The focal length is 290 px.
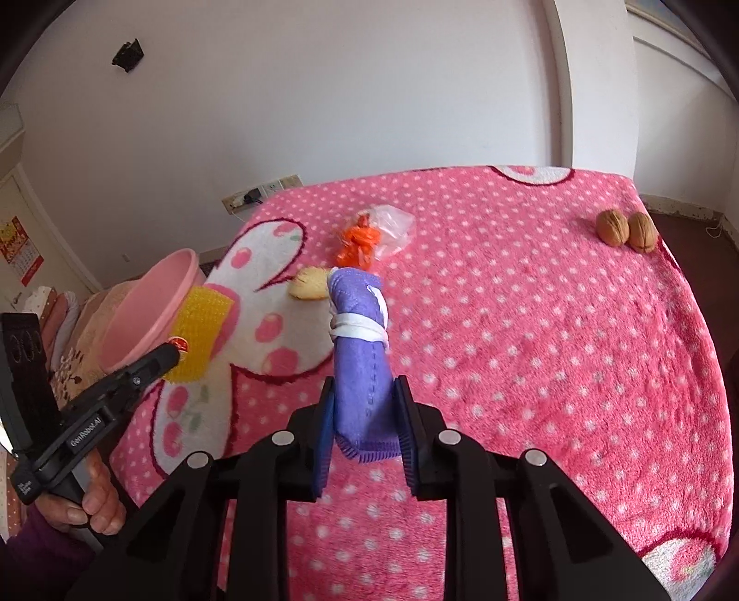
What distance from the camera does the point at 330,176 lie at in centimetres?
97.4

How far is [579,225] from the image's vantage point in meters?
0.20

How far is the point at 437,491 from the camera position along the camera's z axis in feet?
0.21

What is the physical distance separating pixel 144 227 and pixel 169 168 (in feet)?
1.90

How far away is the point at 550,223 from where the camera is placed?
21.5 centimetres

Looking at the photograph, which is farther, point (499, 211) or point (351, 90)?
point (351, 90)

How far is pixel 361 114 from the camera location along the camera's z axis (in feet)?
2.50

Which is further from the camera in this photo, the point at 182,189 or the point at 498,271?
the point at 182,189

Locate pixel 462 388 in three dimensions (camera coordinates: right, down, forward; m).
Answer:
(0.055, 0.043, 0.154)

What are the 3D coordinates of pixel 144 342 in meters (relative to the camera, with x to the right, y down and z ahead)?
(-0.240, 0.031, 0.237)

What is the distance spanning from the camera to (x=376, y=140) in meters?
0.83

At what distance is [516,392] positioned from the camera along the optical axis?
0.461ft

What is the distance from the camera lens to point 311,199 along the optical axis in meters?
0.36

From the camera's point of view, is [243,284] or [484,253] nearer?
[484,253]

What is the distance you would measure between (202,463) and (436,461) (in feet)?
0.21

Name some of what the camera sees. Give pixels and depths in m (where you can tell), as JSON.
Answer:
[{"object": "pale peel", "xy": [310, 280], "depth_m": 0.242}, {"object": "orange wrapper", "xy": [358, 241], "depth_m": 0.217}, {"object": "pink spotted blanket", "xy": [531, 324], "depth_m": 0.164}, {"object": "rolled purple mask", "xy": [358, 324], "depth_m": 0.123}, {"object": "clear plastic bag", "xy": [393, 224]}]

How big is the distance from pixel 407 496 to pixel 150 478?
209 mm

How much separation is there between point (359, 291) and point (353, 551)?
135mm
